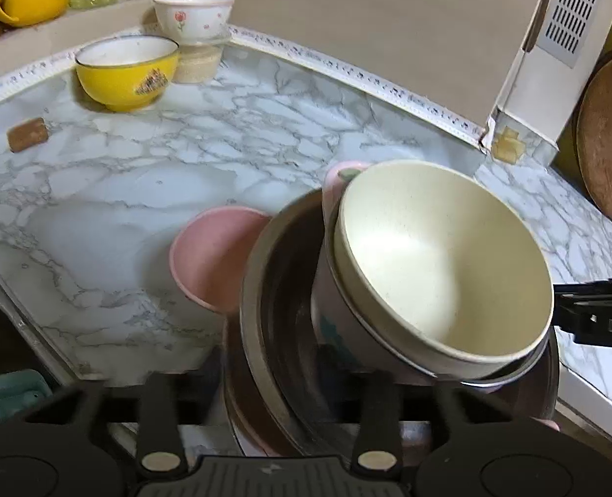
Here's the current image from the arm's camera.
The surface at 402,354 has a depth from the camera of 12.2 centimeters.
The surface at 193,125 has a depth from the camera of 40.2 centimeters.
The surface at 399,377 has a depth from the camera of 12.6 centimeters.
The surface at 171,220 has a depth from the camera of 29.4 centimeters.
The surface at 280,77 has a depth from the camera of 49.5 centimeters.
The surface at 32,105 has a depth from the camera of 34.0 centimeters.
